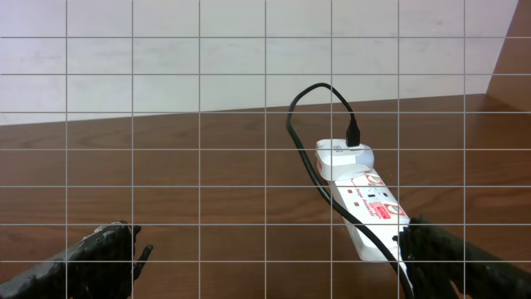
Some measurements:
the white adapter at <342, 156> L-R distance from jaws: 10 cm right
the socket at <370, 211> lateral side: right
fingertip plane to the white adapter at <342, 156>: 23 cm
